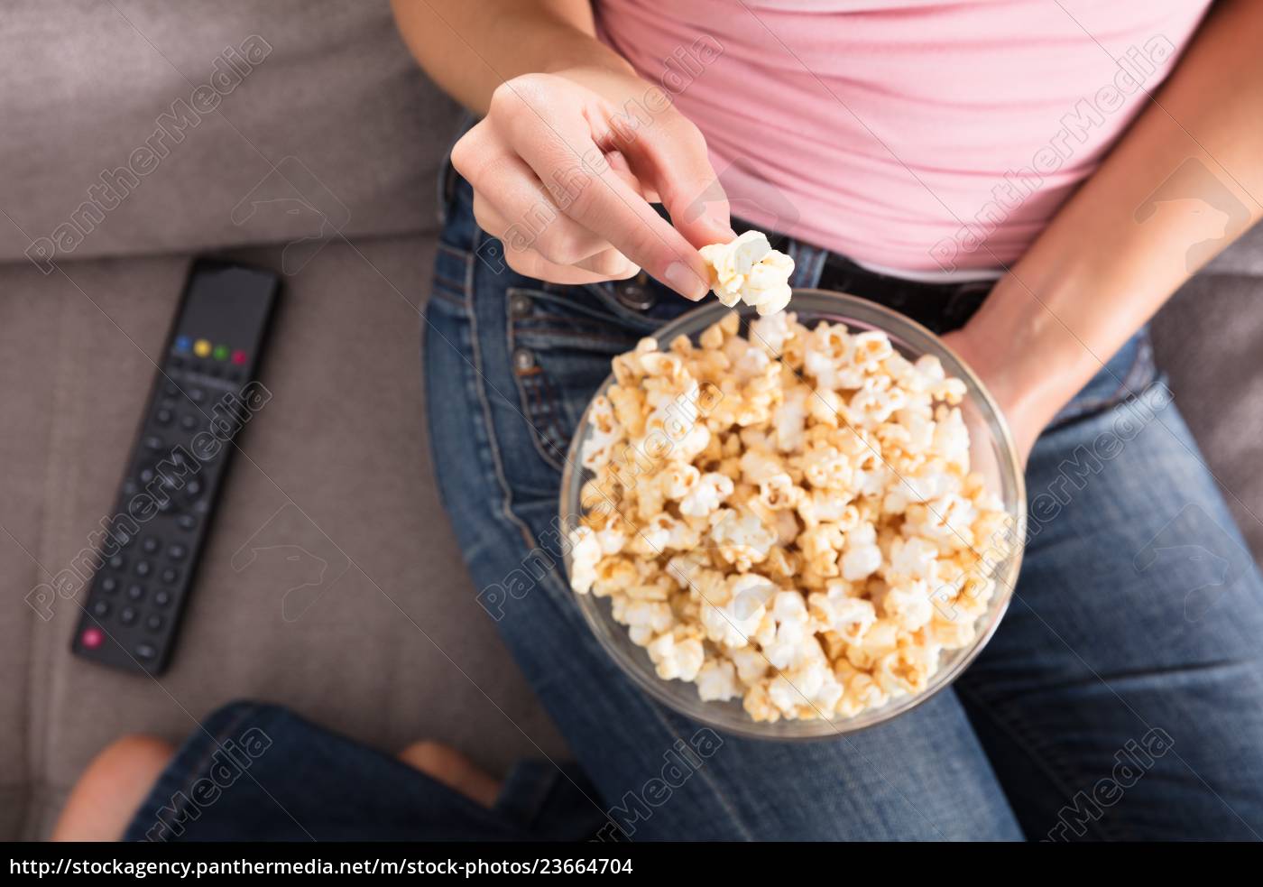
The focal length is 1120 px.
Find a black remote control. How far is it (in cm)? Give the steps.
Pixel: (179, 467)
Edges: (114, 665), (243, 267)
Apparent size = √((243 − 114)² + (665 − 267)²) = 418 px
Real size ≈ 19.8 cm
Depth = focal length × real size / apparent size = 1120 × 19.8 / 418 = 53.1 cm
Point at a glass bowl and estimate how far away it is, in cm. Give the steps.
Pixel: (981, 453)
Edges: (654, 695), (972, 373)
Apparent size = √((972 − 654)² + (695 − 373)²) = 453 px
Real size ≈ 15.9 cm
Depth = focal length × real size / apparent size = 1120 × 15.9 / 453 = 39.3 cm
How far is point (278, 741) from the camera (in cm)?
48.6
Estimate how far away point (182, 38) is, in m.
0.459
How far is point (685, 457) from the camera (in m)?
0.363
